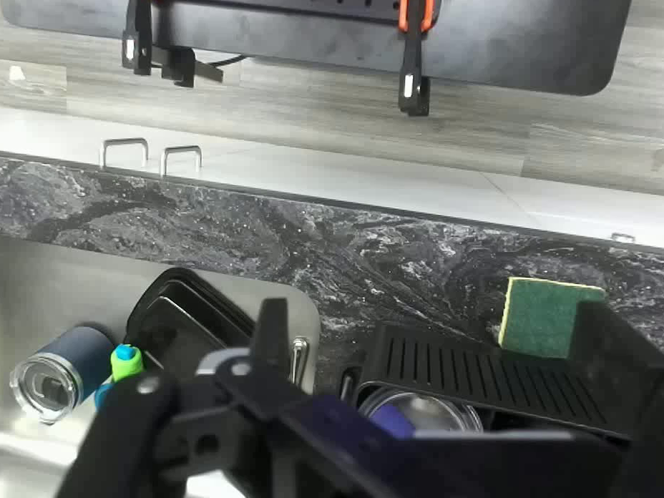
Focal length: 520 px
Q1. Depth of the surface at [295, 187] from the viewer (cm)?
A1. I'd estimate 51.3 cm.

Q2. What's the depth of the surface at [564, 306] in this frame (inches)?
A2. It's 18.6 in away.

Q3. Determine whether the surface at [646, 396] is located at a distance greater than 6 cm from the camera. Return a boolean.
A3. true

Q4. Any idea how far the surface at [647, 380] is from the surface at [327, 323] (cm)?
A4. Estimated: 40.8 cm.

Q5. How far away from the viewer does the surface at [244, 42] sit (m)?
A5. It's 0.483 m away.

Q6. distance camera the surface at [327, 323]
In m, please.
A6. About 0.522 m from the camera.

